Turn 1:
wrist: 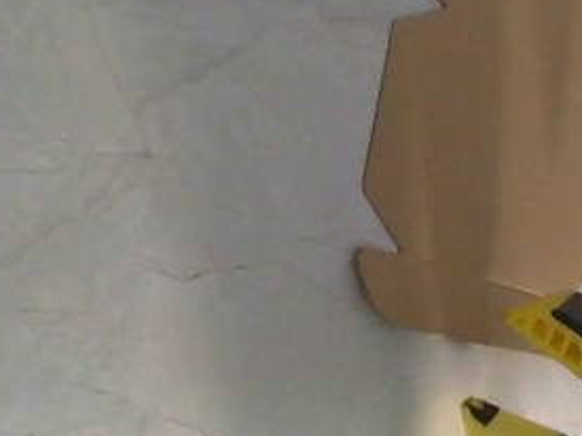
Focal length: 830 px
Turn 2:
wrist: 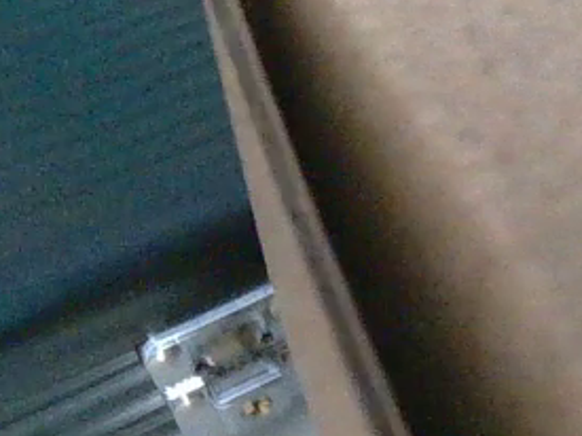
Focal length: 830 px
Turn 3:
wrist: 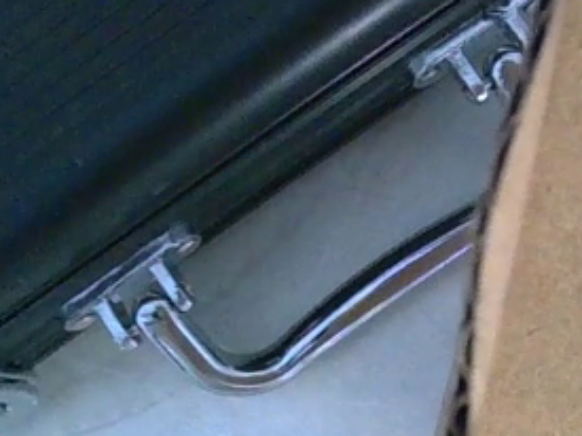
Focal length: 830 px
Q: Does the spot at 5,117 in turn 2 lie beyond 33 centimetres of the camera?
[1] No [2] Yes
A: 1
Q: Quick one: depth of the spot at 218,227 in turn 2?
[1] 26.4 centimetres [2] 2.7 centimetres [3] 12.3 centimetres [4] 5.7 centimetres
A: 3
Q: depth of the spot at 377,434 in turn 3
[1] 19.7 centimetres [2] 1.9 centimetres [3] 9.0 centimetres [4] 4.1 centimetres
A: 1
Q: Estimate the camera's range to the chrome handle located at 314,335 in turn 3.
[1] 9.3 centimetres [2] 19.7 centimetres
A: 2
